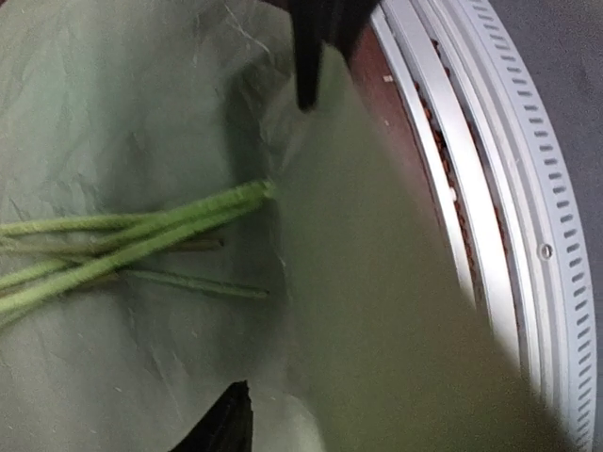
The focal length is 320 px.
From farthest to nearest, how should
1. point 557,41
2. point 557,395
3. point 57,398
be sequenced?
1. point 557,41
2. point 557,395
3. point 57,398

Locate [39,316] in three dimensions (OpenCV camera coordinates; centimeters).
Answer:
(-16.4, 4.9, 14.0)

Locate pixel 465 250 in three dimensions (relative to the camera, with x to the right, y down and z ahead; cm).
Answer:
(9.3, 0.9, 17.3)

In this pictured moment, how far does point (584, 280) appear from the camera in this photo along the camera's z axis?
17.7 cm

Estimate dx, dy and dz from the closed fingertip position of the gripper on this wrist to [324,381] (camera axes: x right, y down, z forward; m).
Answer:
(0.007, 0.021, 0.057)

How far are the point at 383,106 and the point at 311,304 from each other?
0.123 metres

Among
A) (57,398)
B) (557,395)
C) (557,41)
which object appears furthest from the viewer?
(557,41)

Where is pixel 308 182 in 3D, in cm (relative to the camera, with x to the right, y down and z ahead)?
(0.0, -2.8, 16.1)

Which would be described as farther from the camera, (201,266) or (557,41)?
(557,41)

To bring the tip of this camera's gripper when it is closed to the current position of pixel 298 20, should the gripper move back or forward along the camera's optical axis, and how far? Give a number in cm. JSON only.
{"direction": "back", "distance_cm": 1.8}

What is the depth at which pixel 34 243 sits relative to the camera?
143 millimetres

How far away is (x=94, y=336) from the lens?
0.143 meters

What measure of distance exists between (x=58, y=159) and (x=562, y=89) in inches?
15.35

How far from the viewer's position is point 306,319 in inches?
6.10

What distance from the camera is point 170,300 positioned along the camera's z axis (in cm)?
15.0

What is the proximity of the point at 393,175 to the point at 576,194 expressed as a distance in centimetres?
16.0

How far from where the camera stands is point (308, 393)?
0.152 meters

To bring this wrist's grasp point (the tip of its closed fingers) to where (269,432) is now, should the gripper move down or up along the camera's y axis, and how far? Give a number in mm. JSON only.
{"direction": "down", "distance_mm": 53}

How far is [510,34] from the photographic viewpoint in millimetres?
198

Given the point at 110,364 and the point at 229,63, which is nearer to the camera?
the point at 110,364

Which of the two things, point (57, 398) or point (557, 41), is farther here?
point (557, 41)

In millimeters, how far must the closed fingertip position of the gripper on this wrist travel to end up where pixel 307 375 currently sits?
63

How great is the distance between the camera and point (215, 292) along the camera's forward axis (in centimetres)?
15.3

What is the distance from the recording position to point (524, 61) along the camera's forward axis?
19.5cm

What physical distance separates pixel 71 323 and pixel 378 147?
0.205 metres

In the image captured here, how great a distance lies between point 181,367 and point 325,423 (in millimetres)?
81

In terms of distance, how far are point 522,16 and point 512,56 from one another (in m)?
0.075
